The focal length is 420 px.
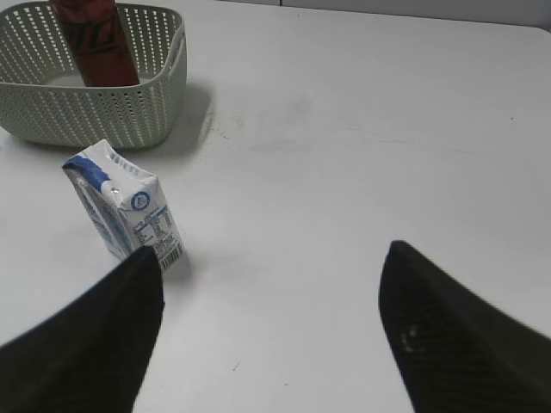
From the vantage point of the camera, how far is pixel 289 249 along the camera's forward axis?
14.40 inches

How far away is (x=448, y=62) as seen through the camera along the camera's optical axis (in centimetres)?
53.8

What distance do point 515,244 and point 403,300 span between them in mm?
310

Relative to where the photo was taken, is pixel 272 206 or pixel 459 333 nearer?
pixel 459 333

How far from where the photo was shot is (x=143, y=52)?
20.26 inches

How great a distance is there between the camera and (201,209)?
39.8cm

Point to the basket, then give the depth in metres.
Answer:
(104, 116), 0.387 metres

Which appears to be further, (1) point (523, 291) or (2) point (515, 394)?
(1) point (523, 291)

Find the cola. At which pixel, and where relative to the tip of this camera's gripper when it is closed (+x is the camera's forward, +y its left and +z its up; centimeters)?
(99, 47), offset (28.1, 16.7, 16.1)

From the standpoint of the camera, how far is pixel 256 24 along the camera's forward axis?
0.615m

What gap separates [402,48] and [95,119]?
39.4cm

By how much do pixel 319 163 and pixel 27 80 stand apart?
365mm

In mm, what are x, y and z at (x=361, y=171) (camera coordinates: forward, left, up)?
(422, -84, 19)

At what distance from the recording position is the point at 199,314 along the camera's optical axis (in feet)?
1.084

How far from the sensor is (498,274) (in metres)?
0.344

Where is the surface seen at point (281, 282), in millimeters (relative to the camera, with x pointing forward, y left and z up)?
(346, -3, -75)

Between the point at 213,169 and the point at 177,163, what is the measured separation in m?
0.039

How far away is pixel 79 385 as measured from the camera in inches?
2.83

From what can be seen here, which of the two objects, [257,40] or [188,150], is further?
[257,40]
